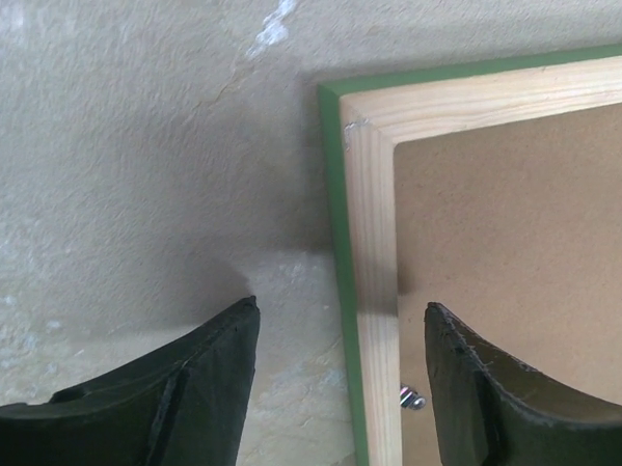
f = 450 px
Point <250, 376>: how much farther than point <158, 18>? 2.4 cm.
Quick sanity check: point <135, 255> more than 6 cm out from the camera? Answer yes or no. Yes
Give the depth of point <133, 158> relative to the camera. Point <133, 158> sits about 12.3 cm away.
